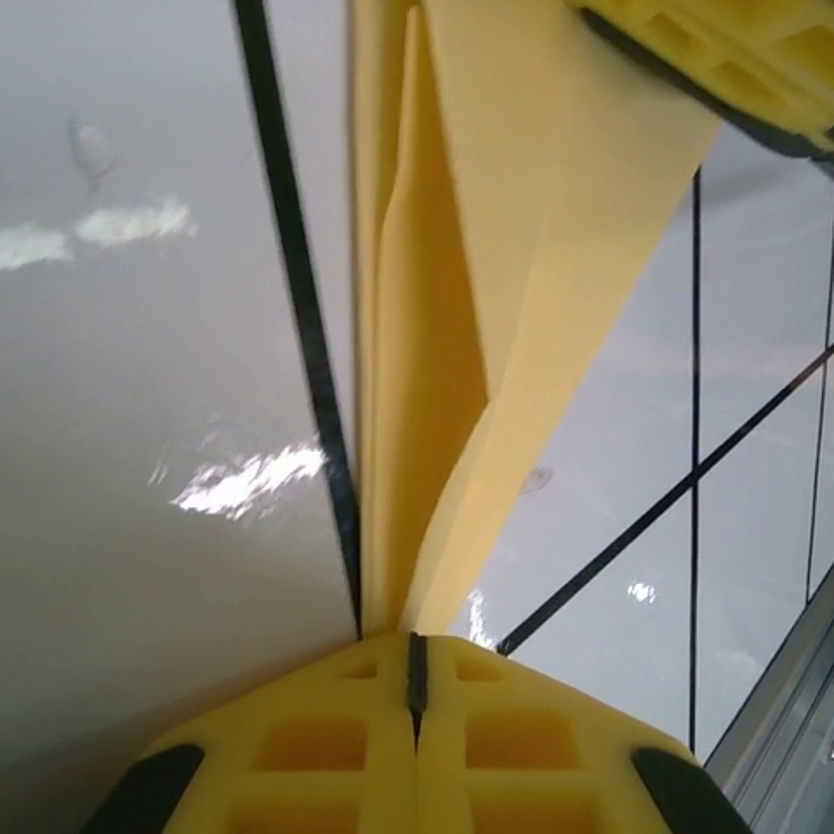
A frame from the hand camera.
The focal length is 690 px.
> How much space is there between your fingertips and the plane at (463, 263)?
Approx. 5.5 centimetres
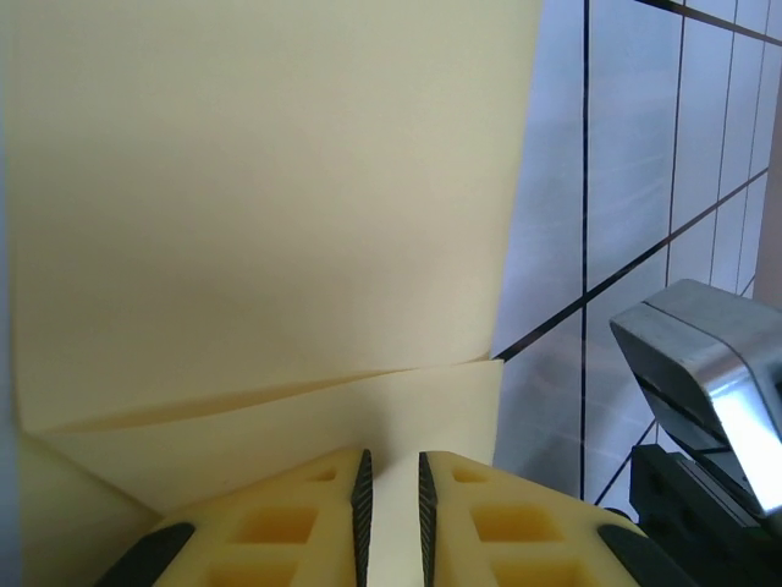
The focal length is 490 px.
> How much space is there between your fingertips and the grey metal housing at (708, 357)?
Approx. 6.6 centimetres
